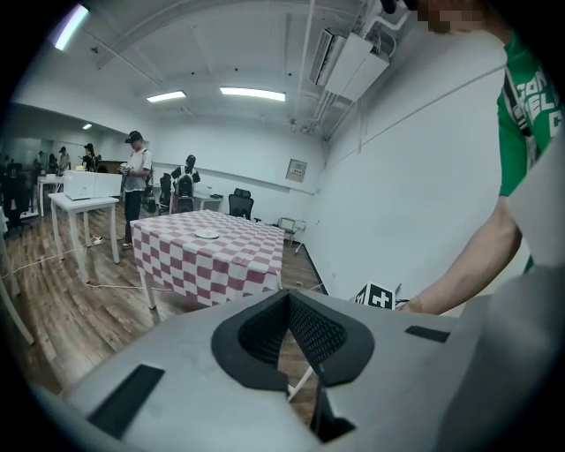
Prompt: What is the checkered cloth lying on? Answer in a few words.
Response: On a table

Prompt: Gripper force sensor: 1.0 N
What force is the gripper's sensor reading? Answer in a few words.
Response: 1.0 N

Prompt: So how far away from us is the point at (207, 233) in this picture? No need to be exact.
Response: 0.8 metres

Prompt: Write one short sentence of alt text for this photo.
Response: A fisheye view past a gripper's jaws shows a white-walled room with tables and several people.

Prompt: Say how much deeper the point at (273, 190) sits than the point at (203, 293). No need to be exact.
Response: 2.9 metres

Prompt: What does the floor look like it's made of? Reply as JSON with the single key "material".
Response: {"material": "wood"}

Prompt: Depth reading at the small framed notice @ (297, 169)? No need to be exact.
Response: 3.4 metres

